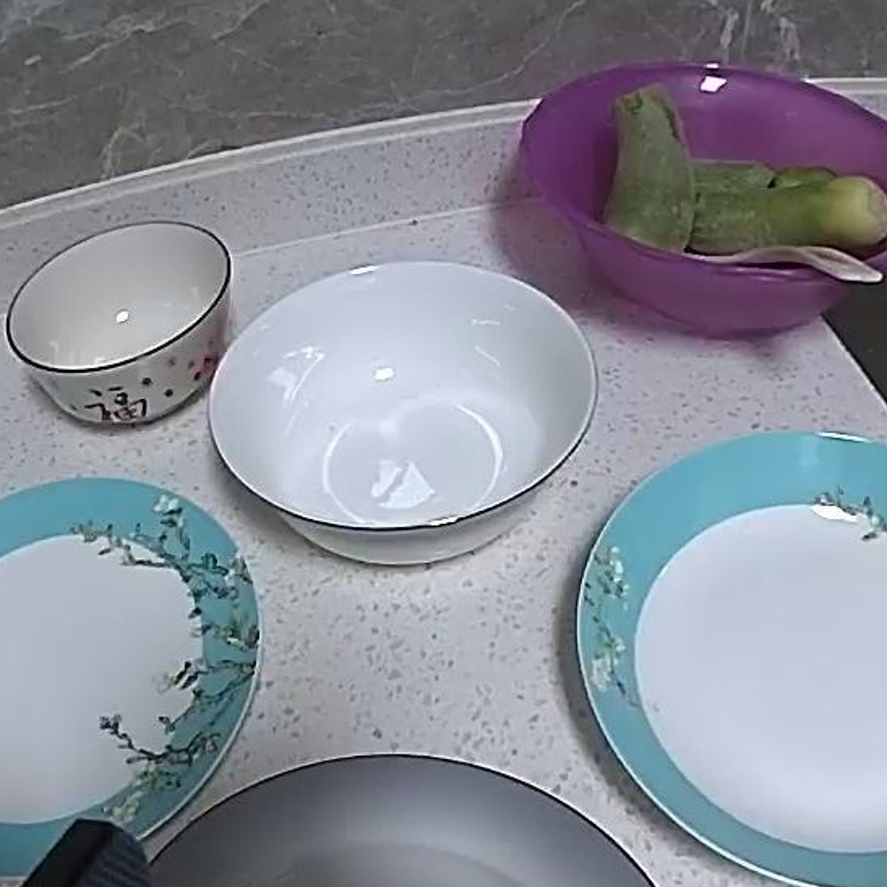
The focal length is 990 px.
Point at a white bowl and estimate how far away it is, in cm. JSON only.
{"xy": [402, 402], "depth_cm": 46.3}
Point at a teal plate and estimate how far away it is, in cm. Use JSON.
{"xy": [835, 659], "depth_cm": 38.1}
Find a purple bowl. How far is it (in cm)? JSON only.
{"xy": [762, 117], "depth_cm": 53.6}
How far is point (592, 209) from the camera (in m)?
0.50
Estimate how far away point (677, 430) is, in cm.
46.0
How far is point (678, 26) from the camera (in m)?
0.52
